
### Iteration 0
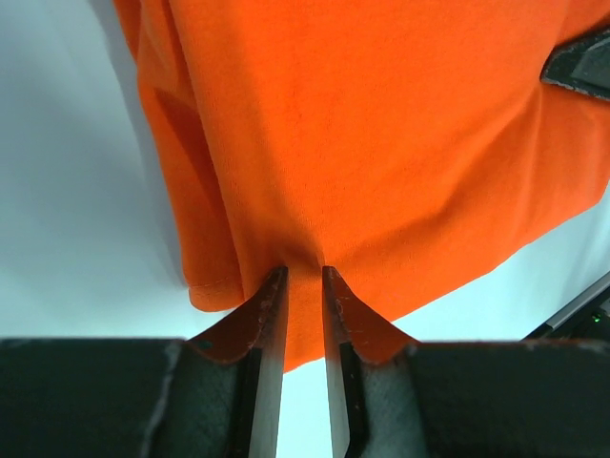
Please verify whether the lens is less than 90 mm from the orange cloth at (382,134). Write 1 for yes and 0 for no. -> 0

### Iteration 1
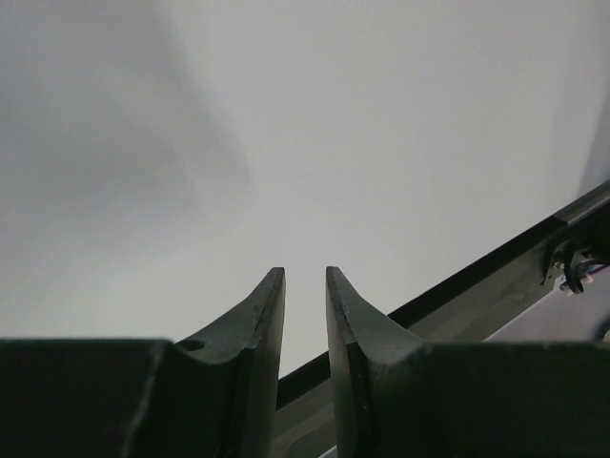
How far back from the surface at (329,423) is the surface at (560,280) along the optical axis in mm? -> About 131 mm.
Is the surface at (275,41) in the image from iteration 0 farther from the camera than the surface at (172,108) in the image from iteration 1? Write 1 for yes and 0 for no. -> 0
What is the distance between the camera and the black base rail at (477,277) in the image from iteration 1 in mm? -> About 389 mm.
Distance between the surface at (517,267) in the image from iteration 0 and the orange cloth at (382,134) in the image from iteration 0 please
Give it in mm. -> About 222 mm.
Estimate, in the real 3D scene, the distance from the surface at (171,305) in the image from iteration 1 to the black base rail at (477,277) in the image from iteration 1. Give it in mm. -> About 310 mm.
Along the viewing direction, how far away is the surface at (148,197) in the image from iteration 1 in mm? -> About 181 mm.
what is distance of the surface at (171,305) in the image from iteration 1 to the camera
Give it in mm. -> About 217 mm.
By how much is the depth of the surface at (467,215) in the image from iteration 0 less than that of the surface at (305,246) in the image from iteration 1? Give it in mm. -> 48 mm.
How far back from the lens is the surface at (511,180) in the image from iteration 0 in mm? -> About 206 mm.
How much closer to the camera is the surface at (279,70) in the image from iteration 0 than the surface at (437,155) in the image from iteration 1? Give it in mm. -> 147 mm.
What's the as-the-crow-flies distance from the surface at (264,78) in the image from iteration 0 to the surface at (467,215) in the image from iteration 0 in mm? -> About 135 mm.
